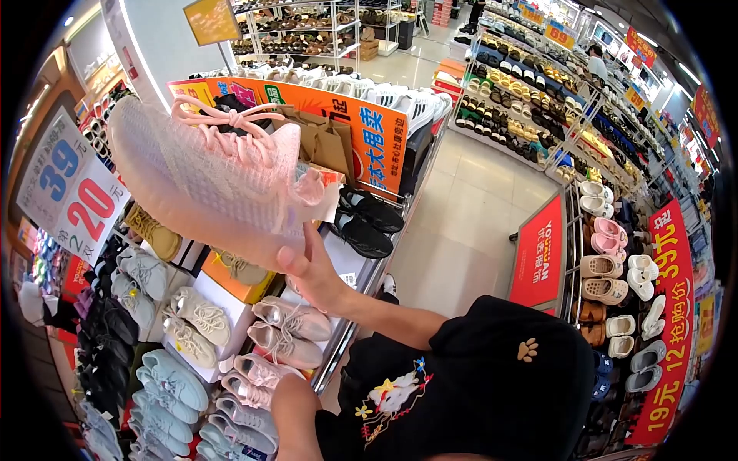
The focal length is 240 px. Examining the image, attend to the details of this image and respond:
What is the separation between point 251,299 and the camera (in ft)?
2.031

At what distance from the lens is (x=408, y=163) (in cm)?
70.7

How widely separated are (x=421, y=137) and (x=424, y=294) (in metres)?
1.072

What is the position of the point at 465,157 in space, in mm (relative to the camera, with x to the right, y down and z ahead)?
(953, -696, 2168)

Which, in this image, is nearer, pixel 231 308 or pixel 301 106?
pixel 231 308

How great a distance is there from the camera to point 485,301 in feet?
1.177

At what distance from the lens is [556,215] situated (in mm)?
1168

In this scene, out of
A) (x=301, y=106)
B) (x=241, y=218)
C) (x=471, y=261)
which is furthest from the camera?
(x=471, y=261)

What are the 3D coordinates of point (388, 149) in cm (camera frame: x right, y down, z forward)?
(5.1, -22.5, 66.1)

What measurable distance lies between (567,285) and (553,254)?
9.95 inches

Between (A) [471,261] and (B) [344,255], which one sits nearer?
(B) [344,255]

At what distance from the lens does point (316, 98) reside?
59.3cm

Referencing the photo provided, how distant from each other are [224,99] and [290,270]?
80.9 centimetres

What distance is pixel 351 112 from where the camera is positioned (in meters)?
0.593

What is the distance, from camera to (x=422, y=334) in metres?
0.351

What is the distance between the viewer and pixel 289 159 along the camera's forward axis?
0.576 ft

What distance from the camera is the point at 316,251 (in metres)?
0.255

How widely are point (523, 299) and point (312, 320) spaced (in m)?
1.230

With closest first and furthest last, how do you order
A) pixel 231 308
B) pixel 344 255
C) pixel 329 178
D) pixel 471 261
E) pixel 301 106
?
1. pixel 329 178
2. pixel 231 308
3. pixel 301 106
4. pixel 344 255
5. pixel 471 261

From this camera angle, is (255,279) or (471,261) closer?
(255,279)

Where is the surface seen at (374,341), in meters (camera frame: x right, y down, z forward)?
(0.010, 0.308, 0.580)

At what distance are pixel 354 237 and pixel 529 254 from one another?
4.423ft

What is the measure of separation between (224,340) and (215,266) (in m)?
0.218
